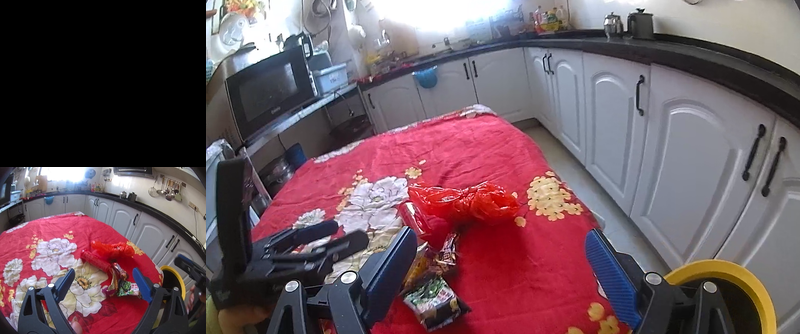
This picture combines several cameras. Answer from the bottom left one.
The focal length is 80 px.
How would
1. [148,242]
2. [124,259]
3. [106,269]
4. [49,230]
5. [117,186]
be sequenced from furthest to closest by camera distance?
[117,186] → [148,242] → [49,230] → [124,259] → [106,269]

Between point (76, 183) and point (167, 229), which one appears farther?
point (76, 183)

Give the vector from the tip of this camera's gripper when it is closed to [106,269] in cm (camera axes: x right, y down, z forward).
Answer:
(1.1, 1.8, 6.9)

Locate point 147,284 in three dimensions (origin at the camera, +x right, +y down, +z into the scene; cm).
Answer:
(5.0, 4.0, 7.1)

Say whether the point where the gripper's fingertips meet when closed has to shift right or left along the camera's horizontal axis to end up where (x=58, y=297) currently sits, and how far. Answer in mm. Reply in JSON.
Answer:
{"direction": "left", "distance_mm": 42}

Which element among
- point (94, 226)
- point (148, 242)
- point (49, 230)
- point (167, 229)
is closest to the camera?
point (49, 230)

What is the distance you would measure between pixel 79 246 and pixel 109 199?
91.1cm

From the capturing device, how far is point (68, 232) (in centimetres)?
33.2

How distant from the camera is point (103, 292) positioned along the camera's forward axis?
0.528ft

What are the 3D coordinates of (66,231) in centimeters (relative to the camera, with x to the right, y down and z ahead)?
(-16.7, -8.3, 33.7)

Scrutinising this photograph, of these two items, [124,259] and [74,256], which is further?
[124,259]

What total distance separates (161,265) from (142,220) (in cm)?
45.6

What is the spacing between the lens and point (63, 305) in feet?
0.395

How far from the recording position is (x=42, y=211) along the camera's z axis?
98.4 centimetres

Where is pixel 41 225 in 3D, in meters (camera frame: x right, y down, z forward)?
(-0.344, -0.131, 0.335)

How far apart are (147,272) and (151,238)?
0.509 metres

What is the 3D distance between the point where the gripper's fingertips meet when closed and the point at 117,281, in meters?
0.083

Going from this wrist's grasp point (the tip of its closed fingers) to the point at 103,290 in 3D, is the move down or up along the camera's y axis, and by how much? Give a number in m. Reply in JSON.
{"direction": "down", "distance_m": 0.060}

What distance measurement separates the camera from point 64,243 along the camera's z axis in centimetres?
26.9

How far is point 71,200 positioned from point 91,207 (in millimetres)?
448

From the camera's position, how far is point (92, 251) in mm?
270

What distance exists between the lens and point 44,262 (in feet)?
0.611

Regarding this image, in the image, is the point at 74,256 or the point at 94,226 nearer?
the point at 74,256

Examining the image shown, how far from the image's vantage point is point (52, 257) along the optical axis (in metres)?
0.207

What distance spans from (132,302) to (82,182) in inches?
88.86

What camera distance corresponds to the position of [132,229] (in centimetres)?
77.4

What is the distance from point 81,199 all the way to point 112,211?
846 mm
